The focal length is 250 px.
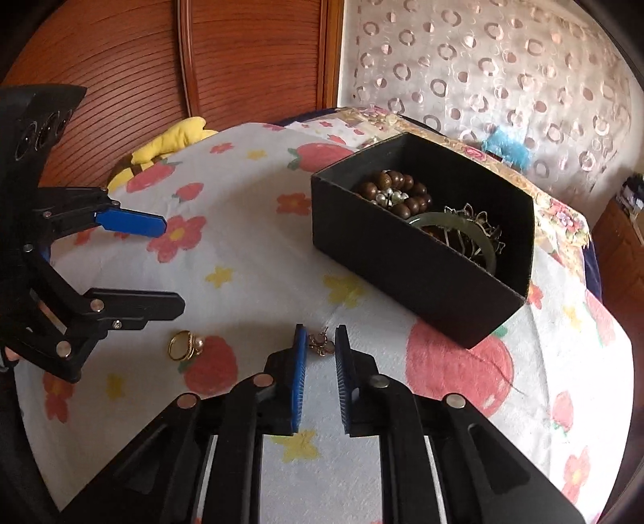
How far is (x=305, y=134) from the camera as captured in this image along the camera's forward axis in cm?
30.8

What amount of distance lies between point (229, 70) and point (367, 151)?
871mm

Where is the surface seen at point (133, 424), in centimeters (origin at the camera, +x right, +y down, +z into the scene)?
(-10.7, 8.7, 9.1)

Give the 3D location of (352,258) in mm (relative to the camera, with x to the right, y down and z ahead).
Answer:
(19, -8, 150)

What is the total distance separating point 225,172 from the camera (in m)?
0.242

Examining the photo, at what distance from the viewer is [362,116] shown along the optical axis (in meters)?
1.048

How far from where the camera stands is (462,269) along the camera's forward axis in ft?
0.319

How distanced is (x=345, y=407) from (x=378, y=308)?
0.080 metres

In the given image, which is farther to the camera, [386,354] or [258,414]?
[386,354]

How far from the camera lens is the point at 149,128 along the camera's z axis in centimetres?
56.6

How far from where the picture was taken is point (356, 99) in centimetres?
179.2

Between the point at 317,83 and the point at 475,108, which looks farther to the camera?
the point at 475,108

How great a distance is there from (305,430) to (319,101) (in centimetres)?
137.3

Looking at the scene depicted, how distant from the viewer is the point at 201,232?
18.3 cm

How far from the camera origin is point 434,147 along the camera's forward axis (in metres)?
0.177

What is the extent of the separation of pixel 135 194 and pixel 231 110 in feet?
2.456

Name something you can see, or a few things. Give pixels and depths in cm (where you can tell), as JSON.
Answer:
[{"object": "brown wooden bead bracelet", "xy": [397, 194]}, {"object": "black box", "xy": [411, 278], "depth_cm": 12.4}, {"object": "green bangle", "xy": [463, 226]}, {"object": "gold ring", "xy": [183, 346]}, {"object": "bed", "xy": [250, 250], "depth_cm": 17.1}]

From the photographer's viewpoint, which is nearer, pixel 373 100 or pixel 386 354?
pixel 386 354
